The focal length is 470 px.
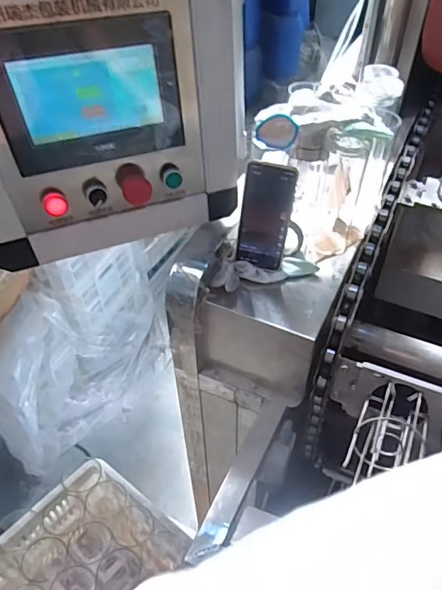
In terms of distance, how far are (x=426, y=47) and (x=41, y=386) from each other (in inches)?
57.27

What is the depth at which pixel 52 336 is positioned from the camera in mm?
1643

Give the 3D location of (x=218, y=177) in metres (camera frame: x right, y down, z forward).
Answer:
(0.000, -0.170, 0.727)

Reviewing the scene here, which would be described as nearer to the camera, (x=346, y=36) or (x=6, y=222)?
(x=6, y=222)

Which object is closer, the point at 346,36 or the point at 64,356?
the point at 346,36

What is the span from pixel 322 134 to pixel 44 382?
50.32 inches

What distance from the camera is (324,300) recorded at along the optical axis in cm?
73.8

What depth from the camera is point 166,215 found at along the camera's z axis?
0.745m

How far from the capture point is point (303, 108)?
72.0cm

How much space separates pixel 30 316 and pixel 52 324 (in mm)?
73

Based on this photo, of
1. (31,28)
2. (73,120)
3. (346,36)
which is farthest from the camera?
(346,36)

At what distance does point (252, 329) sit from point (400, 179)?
0.442 m

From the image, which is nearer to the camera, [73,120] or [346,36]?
[73,120]

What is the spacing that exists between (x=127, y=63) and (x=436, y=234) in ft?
2.474

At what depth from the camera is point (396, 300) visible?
1.058m

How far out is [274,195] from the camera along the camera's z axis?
28.43 inches

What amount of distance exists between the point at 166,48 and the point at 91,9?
8.4 cm

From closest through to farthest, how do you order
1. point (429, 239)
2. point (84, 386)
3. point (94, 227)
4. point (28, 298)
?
point (94, 227), point (429, 239), point (28, 298), point (84, 386)

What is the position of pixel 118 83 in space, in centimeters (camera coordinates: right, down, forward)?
(-11.5, -24.0, 59.6)

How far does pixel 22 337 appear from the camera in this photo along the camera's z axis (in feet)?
5.069

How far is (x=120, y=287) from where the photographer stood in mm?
2002

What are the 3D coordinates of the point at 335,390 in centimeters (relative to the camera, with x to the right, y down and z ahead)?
(17.7, 14.8, 70.0)

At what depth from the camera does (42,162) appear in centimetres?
61.7
